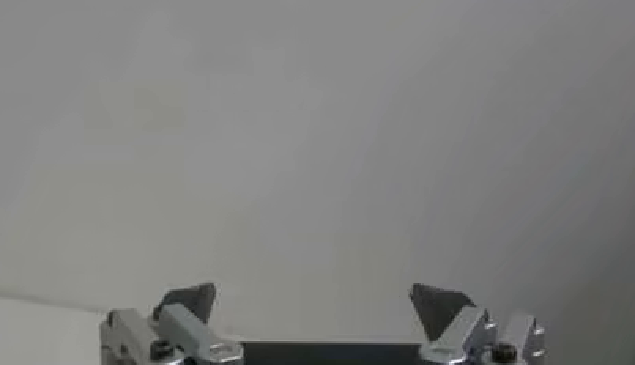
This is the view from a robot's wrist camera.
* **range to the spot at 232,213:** 57.8 cm
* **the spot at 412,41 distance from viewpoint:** 55.6 cm
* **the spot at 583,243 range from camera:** 59.2 cm
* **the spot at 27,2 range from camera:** 55.0 cm
